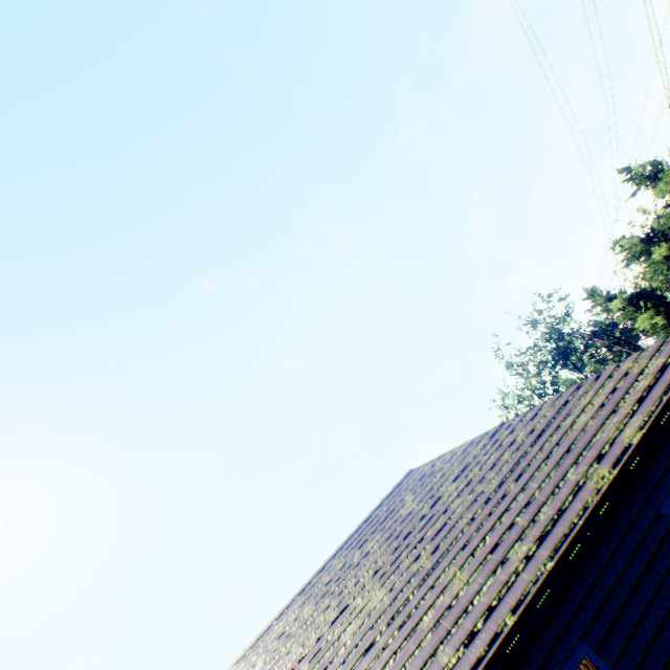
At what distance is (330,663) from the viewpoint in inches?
250

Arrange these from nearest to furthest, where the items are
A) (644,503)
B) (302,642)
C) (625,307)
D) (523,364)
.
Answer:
(644,503)
(302,642)
(625,307)
(523,364)

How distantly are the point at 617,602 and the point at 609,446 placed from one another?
2.22 metres

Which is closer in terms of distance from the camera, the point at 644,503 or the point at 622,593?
the point at 622,593

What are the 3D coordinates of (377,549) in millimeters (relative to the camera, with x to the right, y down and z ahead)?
(1086, 5482, 8578)

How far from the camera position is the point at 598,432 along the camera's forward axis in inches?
237

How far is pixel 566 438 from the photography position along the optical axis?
6.57 m

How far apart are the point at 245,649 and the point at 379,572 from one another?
527 cm

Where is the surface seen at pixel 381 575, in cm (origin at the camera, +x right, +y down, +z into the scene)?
(104, 536, 747)

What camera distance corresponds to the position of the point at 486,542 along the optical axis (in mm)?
5871

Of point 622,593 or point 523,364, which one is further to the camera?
point 523,364

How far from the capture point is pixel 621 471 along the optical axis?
507 centimetres

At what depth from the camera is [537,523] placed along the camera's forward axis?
5.36 meters

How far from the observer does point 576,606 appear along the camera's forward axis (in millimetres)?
4434

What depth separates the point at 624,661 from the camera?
400cm

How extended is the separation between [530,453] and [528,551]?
2422 mm

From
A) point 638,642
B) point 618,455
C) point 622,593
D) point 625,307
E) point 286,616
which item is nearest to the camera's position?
point 638,642

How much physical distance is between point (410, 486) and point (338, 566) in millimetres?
3024

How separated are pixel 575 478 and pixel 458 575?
8.39ft

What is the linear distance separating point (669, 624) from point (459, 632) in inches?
99.2

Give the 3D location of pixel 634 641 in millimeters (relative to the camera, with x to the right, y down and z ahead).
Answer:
(3651, 3728, 4078)

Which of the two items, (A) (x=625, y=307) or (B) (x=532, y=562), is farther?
(A) (x=625, y=307)

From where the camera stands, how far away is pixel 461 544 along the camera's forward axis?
20.7 feet
